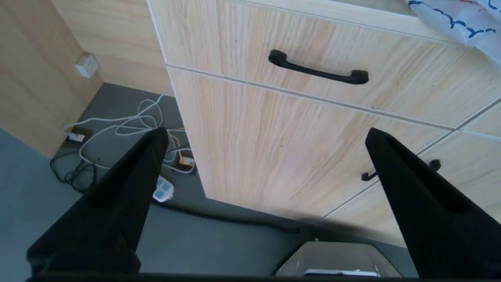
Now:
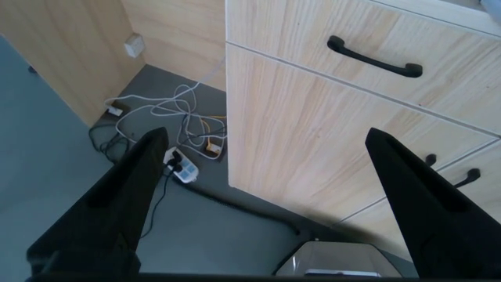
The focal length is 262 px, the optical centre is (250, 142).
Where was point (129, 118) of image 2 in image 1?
[93, 142]
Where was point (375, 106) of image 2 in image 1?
[330, 112]
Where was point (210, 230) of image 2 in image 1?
[194, 247]
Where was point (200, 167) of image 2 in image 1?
[175, 183]
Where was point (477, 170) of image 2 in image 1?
[438, 161]
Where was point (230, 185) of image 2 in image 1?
[208, 197]
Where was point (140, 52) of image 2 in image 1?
[95, 71]
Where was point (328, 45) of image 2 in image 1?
[270, 60]
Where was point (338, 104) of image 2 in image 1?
[294, 114]
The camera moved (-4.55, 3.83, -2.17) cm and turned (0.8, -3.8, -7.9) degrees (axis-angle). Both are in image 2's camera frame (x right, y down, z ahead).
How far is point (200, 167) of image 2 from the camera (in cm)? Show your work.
In image 1: (175, 183)
Lens distortion: small
With the camera's turn undone = (175, 183) rotated by (-0.8, 3.8, 7.9) degrees = (188, 177)
Parallax in x = 188 - 200 = -12 px
Pixels from centre = 188 - 250 = -62 px
Depth = (focal length * move right - pixels from centre * move ahead) / parallax = (262 * (-4.55) - (-62) * (-2.17)) / (-12) = (-1192.1 - 134.54) / (-12) = -1326.64 / (-12) = 110.6 cm
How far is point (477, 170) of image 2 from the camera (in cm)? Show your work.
In image 1: (438, 161)
Lens distortion: small
With the camera's turn undone = (438, 161) rotated by (-0.8, 3.8, 7.9) degrees = (461, 194)
Parallax in y = 194 - 170 = 24 px
Pixels from centre = 194 - 142 = 52 px
Depth = (focal length * move down - pixels from centre * move ahead) / parallax = (262 * 3.83 - 52 * (-2.17)) / 24 = (1003.46 - (-112.84)) / 24 = 1116.3 / 24 = 46.5 cm
